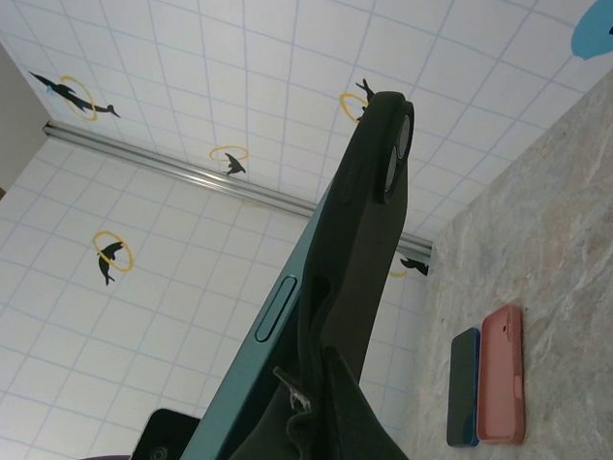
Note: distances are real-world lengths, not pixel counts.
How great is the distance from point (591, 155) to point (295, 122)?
17.22 inches

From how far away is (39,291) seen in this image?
764mm

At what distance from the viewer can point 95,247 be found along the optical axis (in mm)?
815

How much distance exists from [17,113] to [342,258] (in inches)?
87.58

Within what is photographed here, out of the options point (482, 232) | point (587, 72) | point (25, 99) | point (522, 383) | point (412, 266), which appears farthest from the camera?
point (25, 99)

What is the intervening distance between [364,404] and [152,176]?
0.928 m

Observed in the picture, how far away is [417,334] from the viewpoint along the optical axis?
81.9 cm

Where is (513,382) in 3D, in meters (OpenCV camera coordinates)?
(0.217, 0.159, 0.390)

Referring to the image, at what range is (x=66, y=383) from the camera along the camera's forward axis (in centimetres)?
70.6

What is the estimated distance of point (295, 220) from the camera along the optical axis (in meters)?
0.902

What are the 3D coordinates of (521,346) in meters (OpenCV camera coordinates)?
(0.237, 0.128, 0.410)

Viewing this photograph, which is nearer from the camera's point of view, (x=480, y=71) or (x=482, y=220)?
(x=480, y=71)

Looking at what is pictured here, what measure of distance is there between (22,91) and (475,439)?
2.104 meters

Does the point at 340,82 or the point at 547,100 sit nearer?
the point at 547,100

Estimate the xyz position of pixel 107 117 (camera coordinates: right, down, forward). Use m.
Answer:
(-0.432, -0.245, 0.823)

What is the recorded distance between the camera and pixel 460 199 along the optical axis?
0.723 meters

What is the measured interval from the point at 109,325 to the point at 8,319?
7.50 inches

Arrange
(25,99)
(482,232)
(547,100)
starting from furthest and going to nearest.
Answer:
(25,99) > (482,232) > (547,100)

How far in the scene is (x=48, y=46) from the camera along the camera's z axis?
2.248ft

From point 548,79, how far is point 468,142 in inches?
5.76

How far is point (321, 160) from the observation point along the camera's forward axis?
744 millimetres

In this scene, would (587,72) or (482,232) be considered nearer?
(587,72)

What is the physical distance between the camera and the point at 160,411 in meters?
0.193
